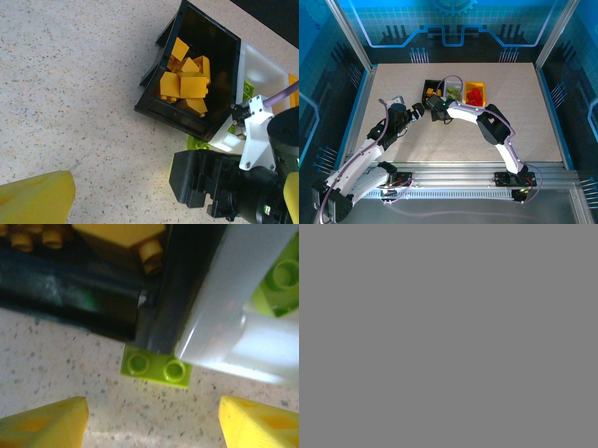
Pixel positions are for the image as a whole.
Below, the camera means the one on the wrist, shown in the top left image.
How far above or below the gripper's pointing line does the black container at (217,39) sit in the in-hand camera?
Up: 0.007 m.

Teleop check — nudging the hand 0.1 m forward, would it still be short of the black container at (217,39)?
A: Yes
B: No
A

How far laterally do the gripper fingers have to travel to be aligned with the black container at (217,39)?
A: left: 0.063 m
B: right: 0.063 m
B

